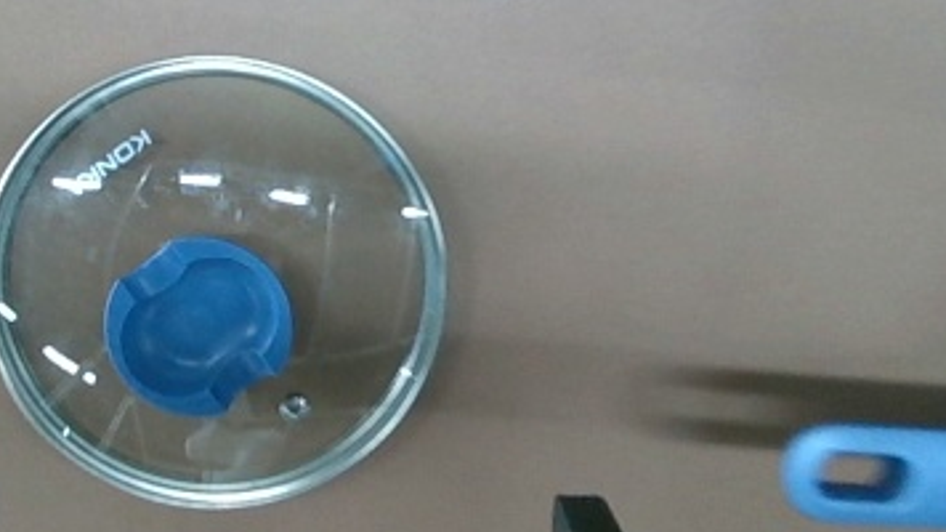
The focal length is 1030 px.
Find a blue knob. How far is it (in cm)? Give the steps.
Position in the image: (200, 320)
Endpoints: (126, 378), (271, 271)
Size in pixels = √((271 - 126)² + (378 - 271)²) = 180 px
Real size ≈ 5.9 cm
Distance from the camera = focal length · real size / size in pixels = 1030 · 5.9 / 180 = 33.8 cm
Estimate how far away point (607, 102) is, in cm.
37.6
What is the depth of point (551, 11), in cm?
37.2
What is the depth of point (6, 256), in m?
0.381
